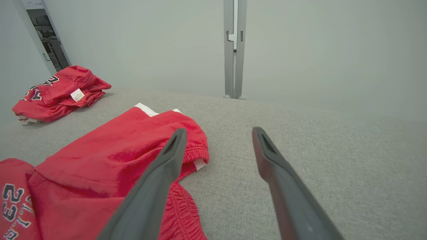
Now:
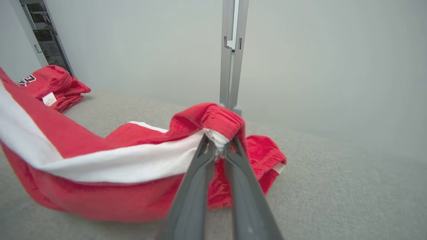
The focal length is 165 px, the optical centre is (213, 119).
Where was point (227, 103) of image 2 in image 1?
[231, 93]
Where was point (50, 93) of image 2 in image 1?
[77, 89]
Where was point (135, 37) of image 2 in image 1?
[141, 39]
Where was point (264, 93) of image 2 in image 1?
[267, 80]
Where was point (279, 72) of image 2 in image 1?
[279, 59]
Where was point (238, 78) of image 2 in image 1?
[242, 69]
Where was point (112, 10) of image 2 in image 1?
[116, 15]
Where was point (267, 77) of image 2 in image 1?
[268, 64]
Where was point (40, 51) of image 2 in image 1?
[48, 59]
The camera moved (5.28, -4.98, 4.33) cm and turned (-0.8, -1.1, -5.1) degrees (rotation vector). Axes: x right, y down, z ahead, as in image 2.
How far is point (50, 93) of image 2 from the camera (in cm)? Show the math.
Match in image 1: (77, 89)
Lens distortion: too large to triangulate
Depth ≈ 36.9 cm
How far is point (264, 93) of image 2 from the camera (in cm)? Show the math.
Match in image 1: (267, 80)
Lens distortion: small
With the camera's turn undone = (267, 80) rotated by (0.8, 1.1, 5.1) degrees = (274, 82)
Parallax in y = 82 - 93 = -11 px
Pixels from centre = 82 - 119 = -37 px
Depth = (focal length · move down - pixels from centre · move ahead) / parallax = (165 · (-4.98) - (-37) · 4.33) / (-11) = (-821.7 - (-160.21)) / (-11) = -661.49 / (-11) = 60.1 cm
